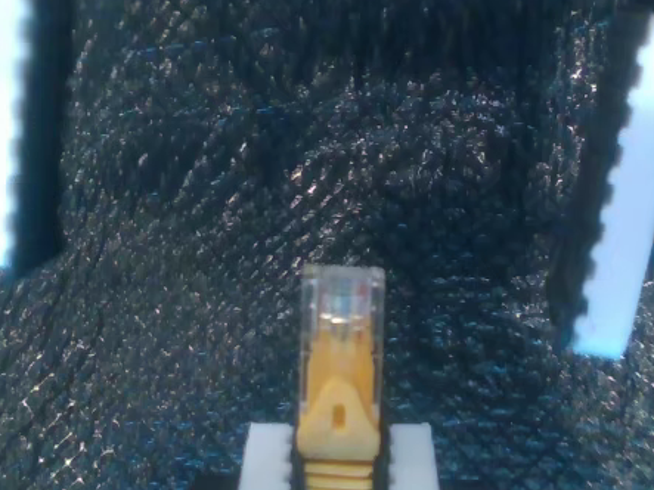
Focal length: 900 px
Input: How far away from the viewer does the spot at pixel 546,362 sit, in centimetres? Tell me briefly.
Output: 35.8cm, roughly.
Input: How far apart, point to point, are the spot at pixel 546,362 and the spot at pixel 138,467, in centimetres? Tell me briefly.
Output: Approximately 17.5cm.
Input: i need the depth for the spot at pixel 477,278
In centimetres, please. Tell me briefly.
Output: 36.7cm.
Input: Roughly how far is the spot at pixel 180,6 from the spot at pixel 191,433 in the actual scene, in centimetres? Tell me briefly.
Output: Just about 18.8cm.
